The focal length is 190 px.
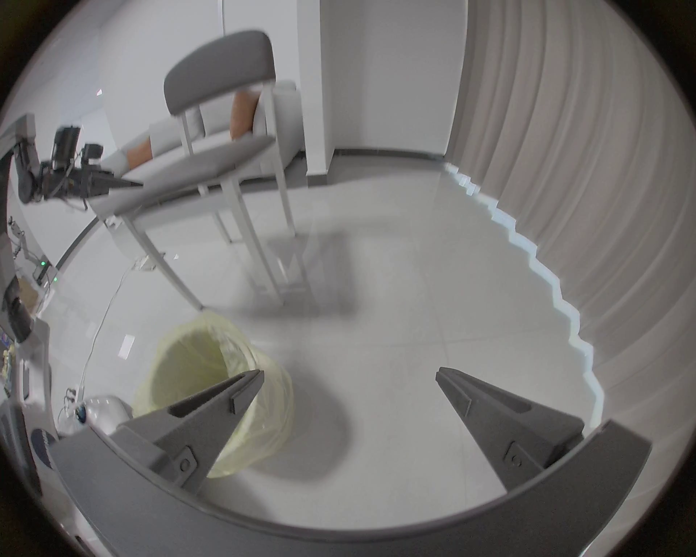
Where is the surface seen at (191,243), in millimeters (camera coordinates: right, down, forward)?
(-854, -191, 837)

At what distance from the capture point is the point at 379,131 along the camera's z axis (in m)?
1.443

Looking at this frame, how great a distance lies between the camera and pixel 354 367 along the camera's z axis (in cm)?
47.4

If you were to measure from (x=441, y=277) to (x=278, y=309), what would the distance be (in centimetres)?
59.6

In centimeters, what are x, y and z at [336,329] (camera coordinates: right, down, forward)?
(-3.3, 14.9, 54.7)

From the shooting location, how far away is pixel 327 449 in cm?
34.3

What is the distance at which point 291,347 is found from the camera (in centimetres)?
51.0

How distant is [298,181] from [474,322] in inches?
53.80

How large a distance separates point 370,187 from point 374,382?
3.698 ft

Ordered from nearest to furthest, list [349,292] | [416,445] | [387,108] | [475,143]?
[416,445]
[349,292]
[475,143]
[387,108]

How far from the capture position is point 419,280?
65.9cm

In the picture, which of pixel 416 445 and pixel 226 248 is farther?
pixel 226 248

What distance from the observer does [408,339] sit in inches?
20.42

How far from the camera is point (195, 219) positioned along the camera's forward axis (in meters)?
1.003

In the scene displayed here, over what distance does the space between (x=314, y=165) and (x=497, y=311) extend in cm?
122.7

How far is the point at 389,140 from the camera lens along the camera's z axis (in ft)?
4.940

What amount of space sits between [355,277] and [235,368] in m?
0.489

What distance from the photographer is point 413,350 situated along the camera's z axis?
0.497 metres

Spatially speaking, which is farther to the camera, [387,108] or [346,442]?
[387,108]

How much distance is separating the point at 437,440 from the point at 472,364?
0.776ft

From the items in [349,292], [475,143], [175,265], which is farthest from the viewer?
[475,143]

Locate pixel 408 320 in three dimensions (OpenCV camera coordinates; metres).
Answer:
(0.189, 0.127, 0.560)

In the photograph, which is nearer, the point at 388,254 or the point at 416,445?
the point at 416,445
